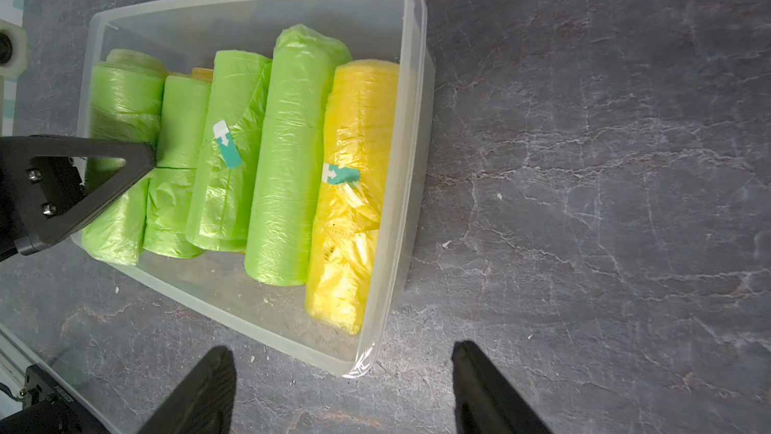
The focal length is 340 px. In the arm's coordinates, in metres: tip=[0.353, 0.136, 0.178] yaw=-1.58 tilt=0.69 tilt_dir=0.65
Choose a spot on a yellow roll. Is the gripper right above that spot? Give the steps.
Yellow roll: pixel (359, 119)
Where the gripper would land: (449, 268)
Gap right in the image: about -0.030 m
Gap up in the image: about 0.085 m
Image right, in the arm's axes = (cos(yaw), sin(yaw)) = (cos(-1.58), sin(-1.58)) = (-0.009, -1.000)
Image up, in the arm's axes = (-sin(yaw), cos(yaw)) = (1.000, -0.009)
Move = gap right * image right + gap up * image up = -0.030 * (-0.009, -1.000) + 0.085 * (1.000, -0.009) = (0.085, 0.029) m
Target = tip + move = (0.353, 0.136) + (0.085, 0.029) = (0.438, 0.165) m
Length of the move = sqrt(0.085^2 + 0.029^2) = 0.090 m
Lined up (within 0.02 m)? 0.090 >= 0.02, so no
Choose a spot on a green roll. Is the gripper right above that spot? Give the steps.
Green roll: pixel (308, 57)
Where the gripper would land: (449, 268)
Gap right in the image: about -0.061 m
Gap up in the image: about 0.120 m
Image right, in the arm's axes = (cos(yaw), sin(yaw)) = (cos(-1.58), sin(-1.58)) = (-0.009, -1.000)
Image up, in the arm's axes = (-sin(yaw), cos(yaw)) = (1.000, -0.009)
Move = gap right * image right + gap up * image up = -0.061 * (-0.009, -1.000) + 0.120 * (1.000, -0.009) = (0.121, 0.060) m
Target = tip + move = (0.353, 0.136) + (0.121, 0.060) = (0.474, 0.196) m
Length of the move = sqrt(0.121^2 + 0.060^2) = 0.135 m
Lined up (within 0.02 m)? 0.135 >= 0.02, so no
